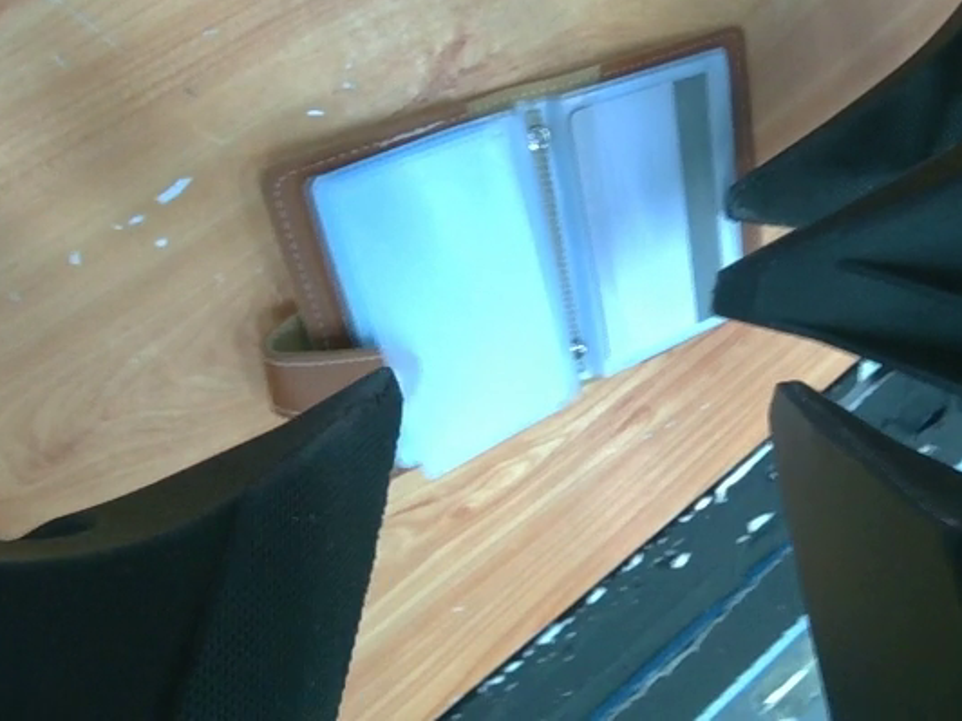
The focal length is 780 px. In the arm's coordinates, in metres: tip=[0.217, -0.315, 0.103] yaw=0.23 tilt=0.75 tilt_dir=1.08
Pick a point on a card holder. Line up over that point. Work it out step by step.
Card holder: pixel (510, 241)
Spot straight below the gripper: (436, 277)
Gap right in the picture ≈ 0.023 m
Gap up in the picture ≈ 0.008 m
Picture right, in the arm's axes = (cos(yaw), sin(yaw)) = (cos(0.23), sin(0.23)) = (0.974, 0.228)
Picture up, in the arm's axes = (-sin(yaw), cos(yaw)) = (-0.228, 0.974)
Move = gap right × picture right + gap up × picture up = 0.023 × (0.974, 0.228) + 0.008 × (-0.228, 0.974) = (0.021, 0.013) m
Goal = tip + move = (0.217, -0.315) + (0.021, 0.013) = (0.238, -0.302) m
Distance to move = √(0.021² + 0.013²) = 0.025 m
Lined up before the move (within 0.02 m)? 0.025 ≥ 0.02, so no
